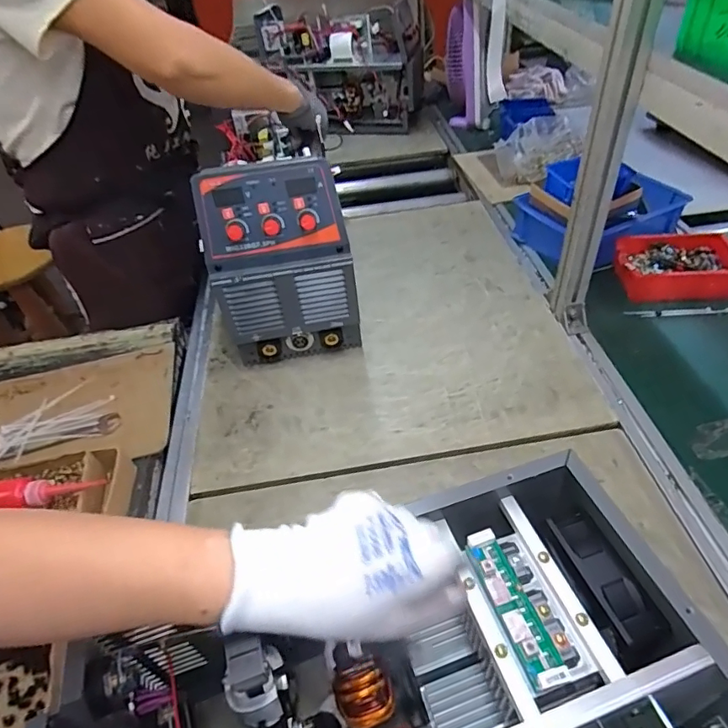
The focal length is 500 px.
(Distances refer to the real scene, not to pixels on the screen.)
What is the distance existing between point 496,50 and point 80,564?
1121mm

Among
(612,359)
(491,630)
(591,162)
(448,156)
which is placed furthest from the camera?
(448,156)

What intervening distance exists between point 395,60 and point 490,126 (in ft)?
1.125

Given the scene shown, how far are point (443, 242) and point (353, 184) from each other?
0.401 metres

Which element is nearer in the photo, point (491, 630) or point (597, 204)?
point (491, 630)

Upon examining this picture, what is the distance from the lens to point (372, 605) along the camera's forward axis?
282 millimetres

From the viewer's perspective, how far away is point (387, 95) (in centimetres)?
167.6

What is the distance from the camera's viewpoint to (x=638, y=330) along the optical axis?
829 millimetres

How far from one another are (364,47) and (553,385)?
134.1 cm

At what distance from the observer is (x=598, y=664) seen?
0.347 metres

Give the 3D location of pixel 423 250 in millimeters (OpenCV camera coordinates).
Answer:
(129, -242, 1083)

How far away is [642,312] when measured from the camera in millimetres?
857

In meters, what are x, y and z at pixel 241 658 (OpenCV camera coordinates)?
(-0.100, 0.244, 0.410)

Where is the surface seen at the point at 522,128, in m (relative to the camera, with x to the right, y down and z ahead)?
(0.388, -0.574, 1.234)

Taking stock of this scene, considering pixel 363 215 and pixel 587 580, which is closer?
pixel 587 580

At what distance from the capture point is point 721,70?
0.535 m

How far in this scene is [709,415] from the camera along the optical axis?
0.685 meters

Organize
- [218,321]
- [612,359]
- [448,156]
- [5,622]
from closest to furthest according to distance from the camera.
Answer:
[5,622], [612,359], [218,321], [448,156]

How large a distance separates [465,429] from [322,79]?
134.6 cm

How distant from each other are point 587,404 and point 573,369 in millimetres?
74

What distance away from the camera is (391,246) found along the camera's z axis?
1120 mm

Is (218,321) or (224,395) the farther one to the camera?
(218,321)

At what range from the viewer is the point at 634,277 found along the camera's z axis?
2.910 feet
